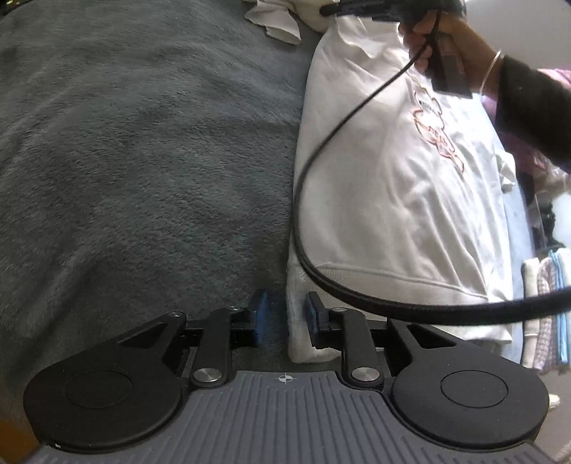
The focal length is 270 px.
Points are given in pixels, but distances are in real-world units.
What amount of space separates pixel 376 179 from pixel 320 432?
0.707 ft

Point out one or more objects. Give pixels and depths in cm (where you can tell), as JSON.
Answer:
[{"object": "black cable", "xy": [321, 150]}, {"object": "white sweatshirt", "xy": [392, 186], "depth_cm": 23.7}, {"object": "grey fleece blanket", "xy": [142, 160], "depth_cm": 13.4}]

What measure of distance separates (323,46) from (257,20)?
0.271 feet

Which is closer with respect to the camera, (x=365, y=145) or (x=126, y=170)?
(x=126, y=170)

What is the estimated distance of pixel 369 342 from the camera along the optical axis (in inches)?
3.04

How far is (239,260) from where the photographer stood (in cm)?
15.3

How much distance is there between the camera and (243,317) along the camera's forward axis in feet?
0.338

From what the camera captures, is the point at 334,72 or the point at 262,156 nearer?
the point at 262,156

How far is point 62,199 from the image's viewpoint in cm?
10.5

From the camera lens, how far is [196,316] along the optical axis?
0.131 m

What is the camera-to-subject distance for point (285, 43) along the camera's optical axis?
23.3 centimetres

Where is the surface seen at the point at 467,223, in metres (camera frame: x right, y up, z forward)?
(0.242, 0.022, 0.304)

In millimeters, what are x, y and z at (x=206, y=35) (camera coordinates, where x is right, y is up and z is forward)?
(-75, 186, 183)

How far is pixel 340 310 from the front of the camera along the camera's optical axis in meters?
0.104

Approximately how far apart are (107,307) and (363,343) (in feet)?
0.384

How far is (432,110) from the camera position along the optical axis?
36.5cm

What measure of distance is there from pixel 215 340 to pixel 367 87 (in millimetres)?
298
